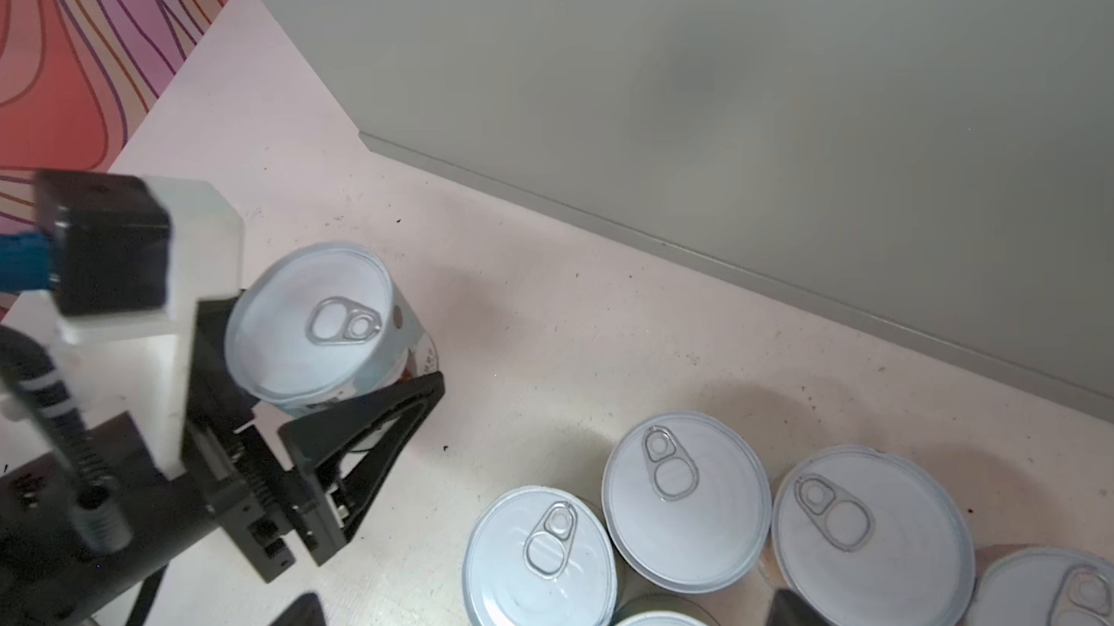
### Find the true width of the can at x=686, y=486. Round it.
7 cm

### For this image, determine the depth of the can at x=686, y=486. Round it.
24 cm

